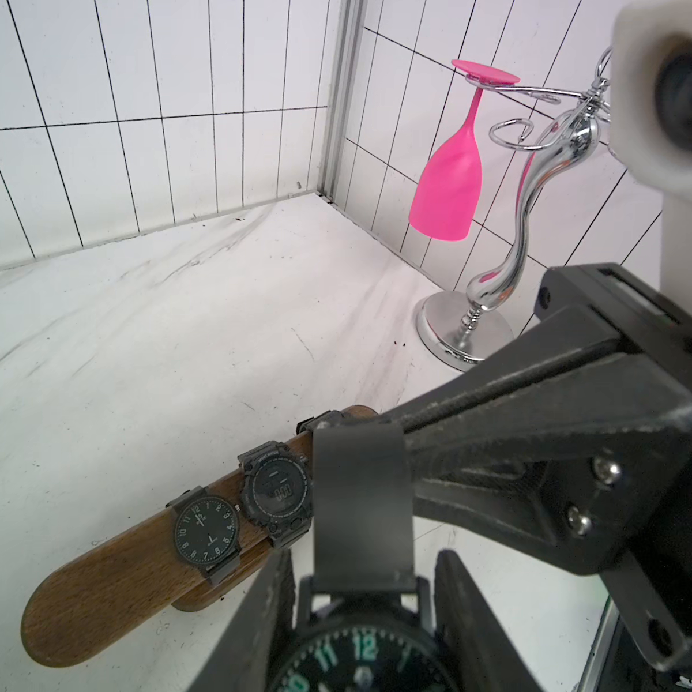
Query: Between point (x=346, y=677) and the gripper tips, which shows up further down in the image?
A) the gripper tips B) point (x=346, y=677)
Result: B
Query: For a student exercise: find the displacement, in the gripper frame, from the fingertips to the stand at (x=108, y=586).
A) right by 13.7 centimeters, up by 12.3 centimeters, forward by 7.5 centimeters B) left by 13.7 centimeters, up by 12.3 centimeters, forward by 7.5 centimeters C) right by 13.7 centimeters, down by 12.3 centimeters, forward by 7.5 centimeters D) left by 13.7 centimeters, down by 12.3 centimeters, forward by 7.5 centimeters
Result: D
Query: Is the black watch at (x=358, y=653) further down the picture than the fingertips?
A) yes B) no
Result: A
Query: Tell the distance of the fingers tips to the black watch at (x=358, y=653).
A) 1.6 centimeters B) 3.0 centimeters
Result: B
